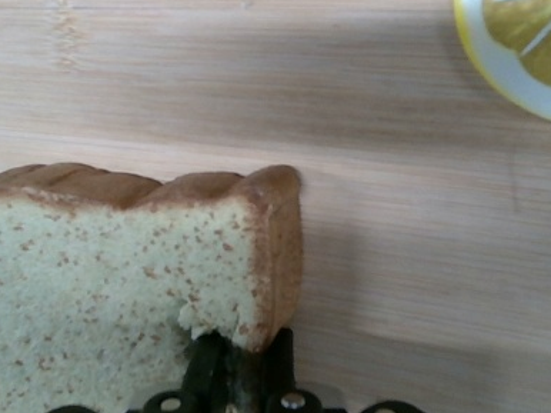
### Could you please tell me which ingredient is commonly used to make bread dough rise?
Yeast

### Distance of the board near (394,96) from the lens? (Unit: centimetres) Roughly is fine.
about 13 centimetres

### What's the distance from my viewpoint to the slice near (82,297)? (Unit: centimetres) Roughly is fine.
about 16 centimetres

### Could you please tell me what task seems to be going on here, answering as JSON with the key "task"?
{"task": "gripping a slice of bread"}

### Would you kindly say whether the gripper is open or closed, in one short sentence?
The gripper looks mostly closed, with its jaws near each other.

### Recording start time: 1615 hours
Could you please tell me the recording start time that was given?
1615 hours

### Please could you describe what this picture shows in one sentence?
A slice of bread with a brown crust is at a black gripper's jaws on a pale wooden surface, with part of a lemon slice in the top right corner.

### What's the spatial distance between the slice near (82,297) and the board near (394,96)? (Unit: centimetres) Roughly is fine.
about 10 centimetres

